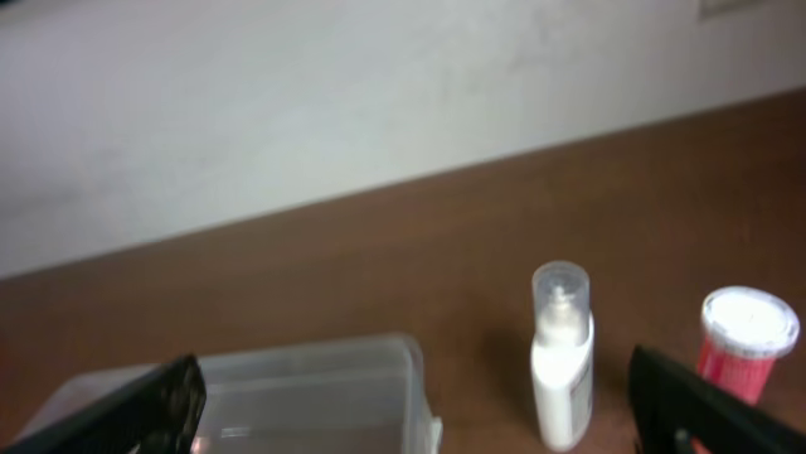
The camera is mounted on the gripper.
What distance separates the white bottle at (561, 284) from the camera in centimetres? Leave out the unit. 22.7
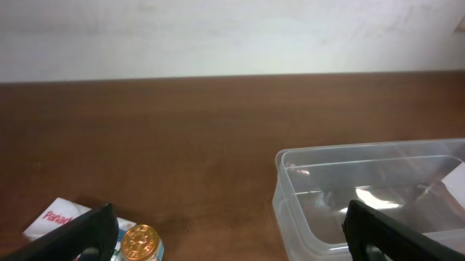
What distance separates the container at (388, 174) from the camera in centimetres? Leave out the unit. 38.0
